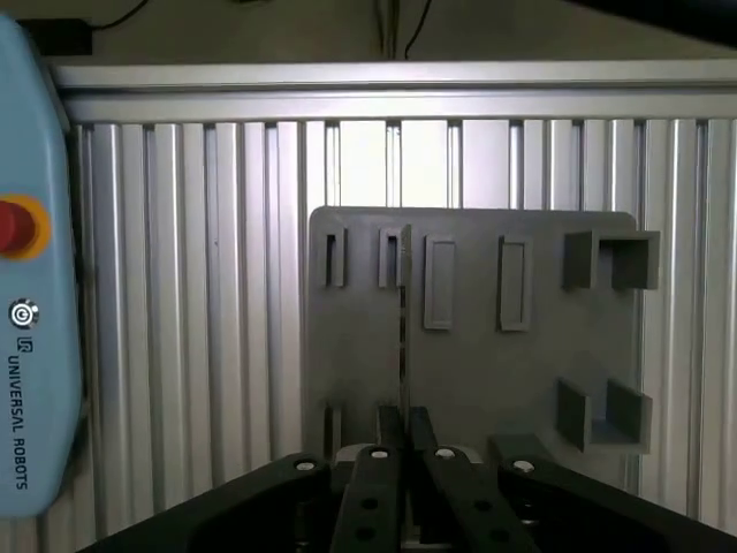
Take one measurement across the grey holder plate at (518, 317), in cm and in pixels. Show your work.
Physical size ~ 20.9 cm
Opposite edges: (308, 336), (634, 349)
Size in pixels = sqrt((634 - 308)**2 + (349 - 336)**2) = 326 px
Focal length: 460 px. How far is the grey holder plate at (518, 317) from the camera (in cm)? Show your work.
Distance from the camera = focal length * physical size / size in pixels = 460 * 20.9 / 326 = 29.5 cm
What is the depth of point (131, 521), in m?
0.30
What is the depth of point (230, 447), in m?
0.30
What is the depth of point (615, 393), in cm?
27.9
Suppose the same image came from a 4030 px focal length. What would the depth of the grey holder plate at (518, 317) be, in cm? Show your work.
Distance from the camera = focal length * physical size / size in pixels = 4030 * 20.9 / 326 = 258.4 cm
